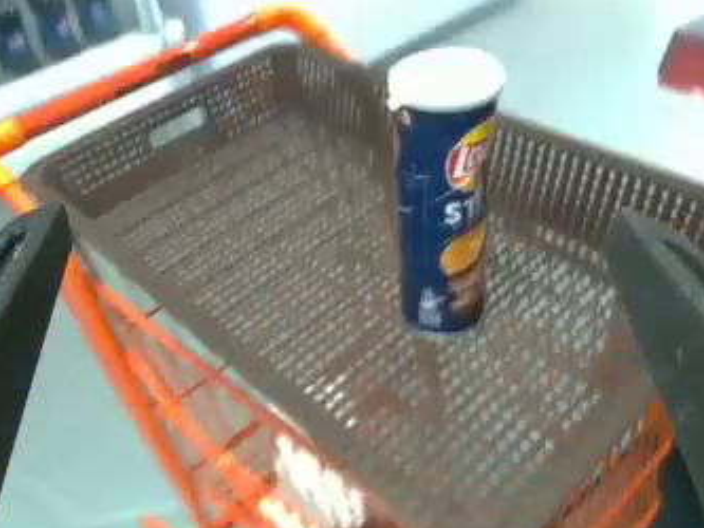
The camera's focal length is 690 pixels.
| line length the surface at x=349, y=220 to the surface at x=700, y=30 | 336 mm |
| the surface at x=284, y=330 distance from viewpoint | 580 mm |
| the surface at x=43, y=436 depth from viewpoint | 1433 mm |
